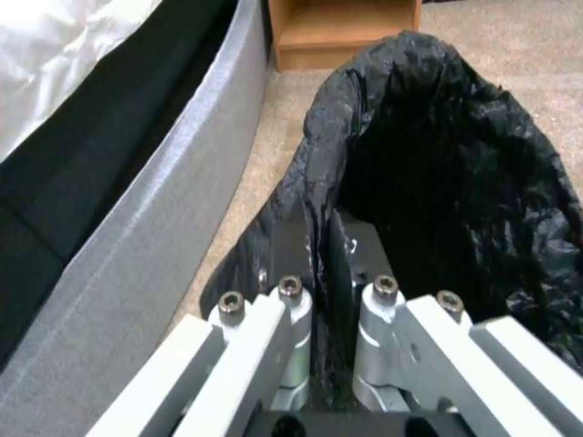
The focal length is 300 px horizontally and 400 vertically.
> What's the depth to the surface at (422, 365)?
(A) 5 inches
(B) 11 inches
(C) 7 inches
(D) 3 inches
(D) 3 inches
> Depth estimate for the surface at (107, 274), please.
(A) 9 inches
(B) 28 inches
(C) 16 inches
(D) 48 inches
(C) 16 inches
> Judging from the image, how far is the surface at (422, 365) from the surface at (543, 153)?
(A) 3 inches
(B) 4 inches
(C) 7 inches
(C) 7 inches
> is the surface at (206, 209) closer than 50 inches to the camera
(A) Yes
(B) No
(A) Yes
